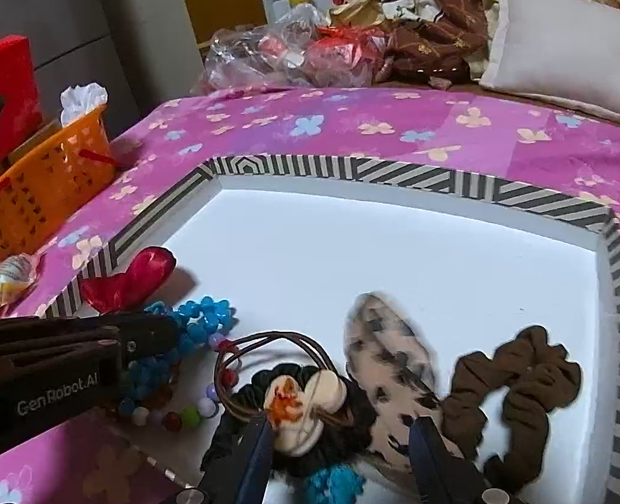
Let me know the depth of the surface at (207, 259). Use meters. A rough figure will do.
The surface at (207, 259) has a depth from the camera of 0.27 m.

Let me know the depth of the surface at (345, 40). Use meters. A rough figure will do.
The surface at (345, 40) has a depth from the camera of 0.75 m.

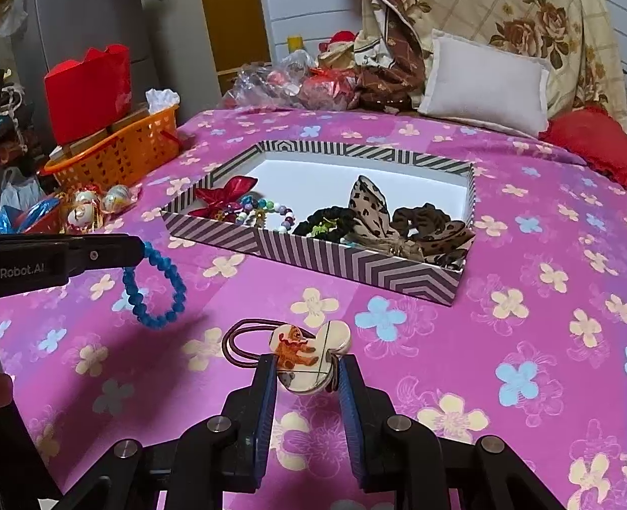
Let me know the depth of the surface at (85, 499). Use meters. A rough figure will do.
The surface at (85, 499) has a depth from the camera of 0.04 m.

Let me know the depth of the surface at (390, 342). Use meters. A rough figure will do.
The surface at (390, 342) has a depth from the camera of 0.21 m.

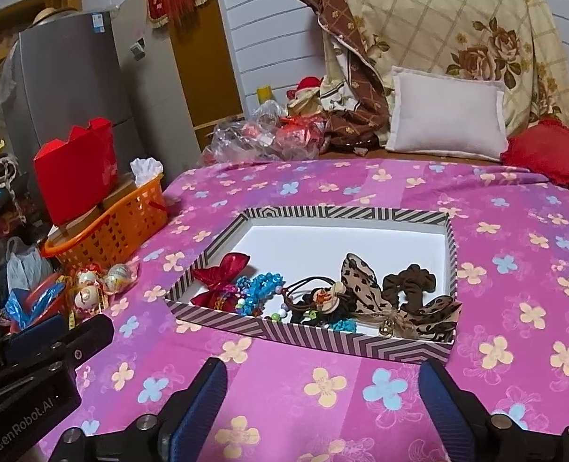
Let me know the depth of the surface at (408, 219). Use meters. A rough figure will do.
The surface at (408, 219) has a depth from the camera of 0.39 m.

Let me know the depth of the surface at (148, 183). Use meters. A rough figure will do.
The surface at (148, 183) has a depth from the camera of 0.58 m.

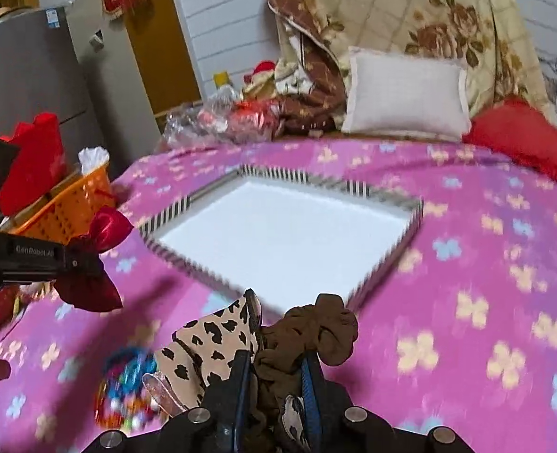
Let me know the depth of the surface at (29, 227). Use meters. A rough figure will do.
The surface at (29, 227) has a depth from the camera of 0.41 m.

Let me know the depth of the surface at (227, 138). Use meters. A rough figure will do.
The surface at (227, 138) has a depth from the camera of 0.95 m.

